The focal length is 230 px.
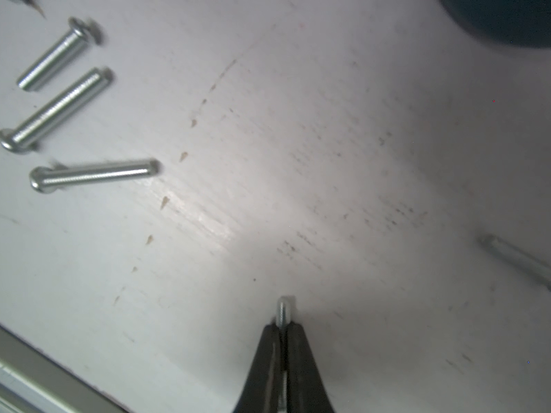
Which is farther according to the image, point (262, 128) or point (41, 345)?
point (41, 345)

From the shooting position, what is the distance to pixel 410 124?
80 millimetres

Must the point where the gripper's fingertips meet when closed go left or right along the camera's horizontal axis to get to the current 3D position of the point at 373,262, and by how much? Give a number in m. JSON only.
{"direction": "right", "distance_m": 0.036}

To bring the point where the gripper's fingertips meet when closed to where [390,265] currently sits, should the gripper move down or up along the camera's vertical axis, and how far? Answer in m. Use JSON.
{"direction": "up", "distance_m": 0.029}

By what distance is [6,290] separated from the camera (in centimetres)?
10.1

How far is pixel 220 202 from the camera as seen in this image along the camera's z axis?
89 mm

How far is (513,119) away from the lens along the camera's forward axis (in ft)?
0.26

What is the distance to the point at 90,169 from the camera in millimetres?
87

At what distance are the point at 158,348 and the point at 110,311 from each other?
2.5 centimetres

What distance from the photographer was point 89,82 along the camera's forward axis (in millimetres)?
82

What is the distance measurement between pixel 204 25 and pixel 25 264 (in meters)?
0.12

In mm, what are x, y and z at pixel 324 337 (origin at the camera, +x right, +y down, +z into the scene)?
(20, 51, 96)

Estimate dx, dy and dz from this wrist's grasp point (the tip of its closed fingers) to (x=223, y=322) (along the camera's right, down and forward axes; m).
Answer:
(-0.023, -0.005, 0.002)

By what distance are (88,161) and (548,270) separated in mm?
177

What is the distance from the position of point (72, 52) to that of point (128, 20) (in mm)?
23

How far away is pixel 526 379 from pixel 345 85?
13.2cm

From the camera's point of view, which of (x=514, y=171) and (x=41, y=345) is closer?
(x=514, y=171)

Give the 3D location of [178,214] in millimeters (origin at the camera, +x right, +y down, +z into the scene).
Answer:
(-38, 3, 91)

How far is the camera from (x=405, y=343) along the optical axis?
3.72 inches

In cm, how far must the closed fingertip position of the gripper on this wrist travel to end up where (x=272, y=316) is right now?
0.8

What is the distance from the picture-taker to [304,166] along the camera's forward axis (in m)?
0.09

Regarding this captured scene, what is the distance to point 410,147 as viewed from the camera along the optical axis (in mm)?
81

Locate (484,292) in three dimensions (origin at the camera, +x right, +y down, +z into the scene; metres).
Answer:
(0.081, 0.031, 0.089)

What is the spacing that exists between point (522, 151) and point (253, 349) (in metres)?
0.12

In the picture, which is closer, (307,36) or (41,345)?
(307,36)
